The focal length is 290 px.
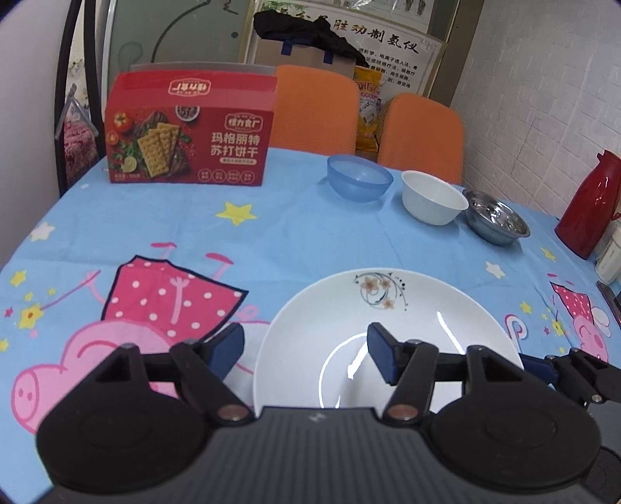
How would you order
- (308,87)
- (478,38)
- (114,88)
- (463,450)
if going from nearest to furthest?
(463,450), (114,88), (308,87), (478,38)

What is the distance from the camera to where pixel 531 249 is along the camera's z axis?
1.526 ft

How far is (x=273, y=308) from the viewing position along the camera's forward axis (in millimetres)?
236

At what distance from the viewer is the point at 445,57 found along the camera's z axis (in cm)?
111.5

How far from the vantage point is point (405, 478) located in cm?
4.0

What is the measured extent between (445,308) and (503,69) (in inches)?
50.98

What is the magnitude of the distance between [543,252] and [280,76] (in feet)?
2.900

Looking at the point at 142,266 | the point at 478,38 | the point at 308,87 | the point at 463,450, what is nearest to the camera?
the point at 463,450

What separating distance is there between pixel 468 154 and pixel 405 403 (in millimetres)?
1396

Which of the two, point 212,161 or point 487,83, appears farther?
point 487,83

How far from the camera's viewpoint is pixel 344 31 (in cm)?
103.6

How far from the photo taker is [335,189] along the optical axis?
404 millimetres

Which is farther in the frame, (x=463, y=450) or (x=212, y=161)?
(x=212, y=161)

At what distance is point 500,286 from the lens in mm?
341

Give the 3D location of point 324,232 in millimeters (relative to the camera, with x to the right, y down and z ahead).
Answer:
(4, -30, 336)

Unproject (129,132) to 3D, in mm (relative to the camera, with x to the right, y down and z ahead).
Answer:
(-245, -161, 284)

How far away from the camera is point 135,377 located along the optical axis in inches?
2.67

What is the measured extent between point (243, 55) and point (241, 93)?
3.316ft

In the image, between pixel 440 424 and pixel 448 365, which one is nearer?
pixel 440 424

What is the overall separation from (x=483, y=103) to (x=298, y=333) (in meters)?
1.380

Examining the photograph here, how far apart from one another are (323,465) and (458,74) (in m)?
1.676

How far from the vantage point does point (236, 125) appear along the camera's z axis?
0.322 meters

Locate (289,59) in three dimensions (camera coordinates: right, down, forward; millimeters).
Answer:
(-126, -799, 956)
